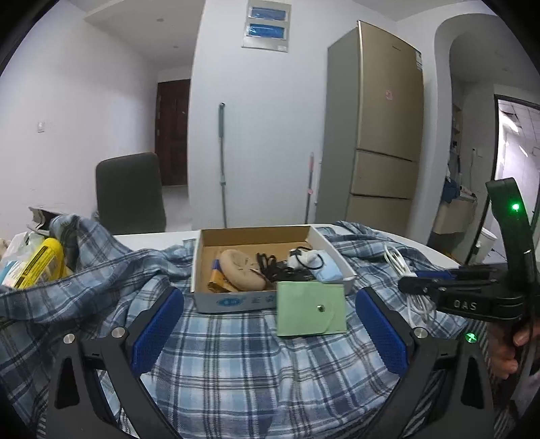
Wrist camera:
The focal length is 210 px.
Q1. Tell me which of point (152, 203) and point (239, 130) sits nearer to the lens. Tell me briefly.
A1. Point (152, 203), it seems.

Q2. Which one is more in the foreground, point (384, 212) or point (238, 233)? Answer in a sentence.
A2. That's point (238, 233).

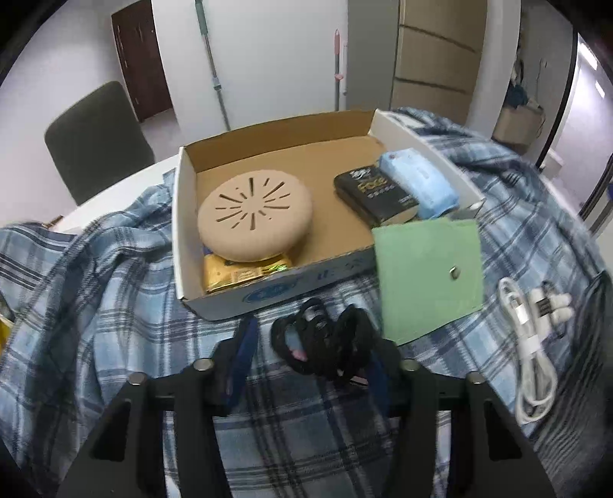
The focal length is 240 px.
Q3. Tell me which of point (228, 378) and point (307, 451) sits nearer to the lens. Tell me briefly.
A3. Point (228, 378), it seems.

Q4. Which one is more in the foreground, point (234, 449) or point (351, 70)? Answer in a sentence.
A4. That's point (234, 449).

